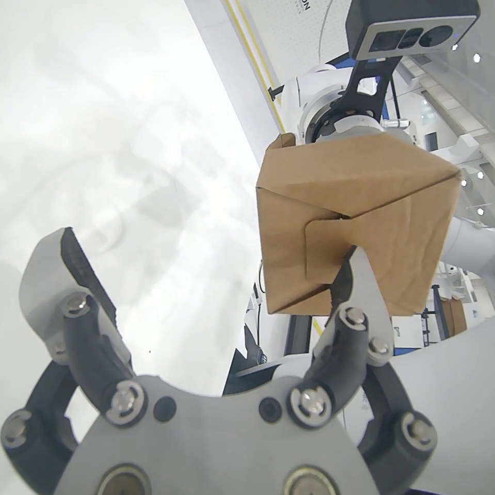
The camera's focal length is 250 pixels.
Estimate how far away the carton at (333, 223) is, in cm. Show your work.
Actual size ≈ 8.1 cm
Opposite edges: (259, 223), (449, 224)
Size in the image = √((449 − 259)² + (224 − 223)²) = 190 px
Depth = focal length × actual size / size in the image = 250 × 8.1 / 190 = 10.7 cm
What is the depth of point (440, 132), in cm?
483.2
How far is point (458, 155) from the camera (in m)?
4.570
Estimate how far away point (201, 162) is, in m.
0.467
